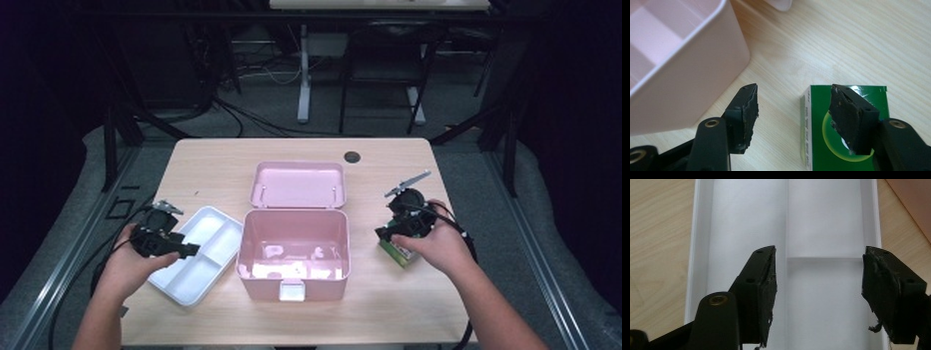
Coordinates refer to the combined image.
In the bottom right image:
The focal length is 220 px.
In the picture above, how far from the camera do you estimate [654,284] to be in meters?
0.211

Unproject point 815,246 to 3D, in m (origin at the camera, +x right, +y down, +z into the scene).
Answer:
(0.034, -0.017, 0.202)

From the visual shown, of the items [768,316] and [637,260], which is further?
[637,260]

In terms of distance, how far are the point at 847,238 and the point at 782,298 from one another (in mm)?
83

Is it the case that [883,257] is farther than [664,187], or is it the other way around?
[664,187]

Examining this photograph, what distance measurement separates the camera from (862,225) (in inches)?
7.91

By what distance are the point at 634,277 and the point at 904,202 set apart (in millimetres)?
261

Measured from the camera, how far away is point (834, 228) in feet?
0.665

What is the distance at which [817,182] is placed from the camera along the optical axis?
0.688ft

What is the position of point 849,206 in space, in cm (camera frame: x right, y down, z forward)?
(6.8, -5.7, 20.4)

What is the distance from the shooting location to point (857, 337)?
18.9cm

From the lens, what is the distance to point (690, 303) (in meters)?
0.181

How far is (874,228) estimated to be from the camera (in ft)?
0.574

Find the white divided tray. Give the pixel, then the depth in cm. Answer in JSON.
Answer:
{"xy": [703, 208], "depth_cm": 20.0}

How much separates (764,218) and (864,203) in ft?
0.320

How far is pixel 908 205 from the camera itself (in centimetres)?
18.8

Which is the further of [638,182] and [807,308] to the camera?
[638,182]

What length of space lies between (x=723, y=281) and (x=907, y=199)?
186 mm
